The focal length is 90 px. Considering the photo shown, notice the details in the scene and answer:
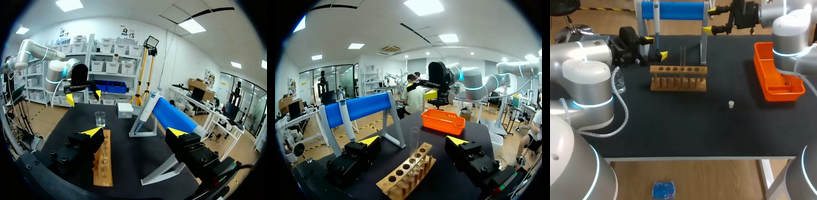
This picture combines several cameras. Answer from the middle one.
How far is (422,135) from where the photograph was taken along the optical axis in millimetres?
505

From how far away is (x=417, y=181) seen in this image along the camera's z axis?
0.675ft

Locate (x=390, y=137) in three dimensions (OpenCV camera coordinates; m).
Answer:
(-0.100, 0.207, 0.461)

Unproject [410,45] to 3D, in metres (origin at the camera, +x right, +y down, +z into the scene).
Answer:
(0.053, -2.448, 3.492)

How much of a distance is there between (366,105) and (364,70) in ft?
14.78

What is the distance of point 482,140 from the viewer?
0.37 m

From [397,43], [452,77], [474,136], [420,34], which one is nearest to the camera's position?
[452,77]

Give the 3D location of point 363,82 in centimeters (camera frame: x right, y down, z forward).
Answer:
(-232.5, -92.7, 424.6)

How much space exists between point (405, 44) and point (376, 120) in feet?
10.61

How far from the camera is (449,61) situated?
4.46 metres

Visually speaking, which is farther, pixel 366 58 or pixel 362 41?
pixel 366 58

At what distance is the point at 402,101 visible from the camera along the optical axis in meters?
2.87

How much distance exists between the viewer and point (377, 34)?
222.6 centimetres

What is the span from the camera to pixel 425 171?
9.54 inches

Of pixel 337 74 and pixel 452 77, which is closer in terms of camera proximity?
pixel 452 77

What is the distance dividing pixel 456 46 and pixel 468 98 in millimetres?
3687

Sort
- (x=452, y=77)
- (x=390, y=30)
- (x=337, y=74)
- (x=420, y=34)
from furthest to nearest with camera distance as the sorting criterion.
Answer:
(x=337, y=74), (x=420, y=34), (x=390, y=30), (x=452, y=77)

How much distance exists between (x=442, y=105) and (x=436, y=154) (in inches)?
88.05

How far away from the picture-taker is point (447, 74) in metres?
0.34

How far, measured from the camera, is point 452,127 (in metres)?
0.47

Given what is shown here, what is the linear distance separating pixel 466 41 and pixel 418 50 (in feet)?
7.38

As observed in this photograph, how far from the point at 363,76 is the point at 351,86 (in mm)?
1619
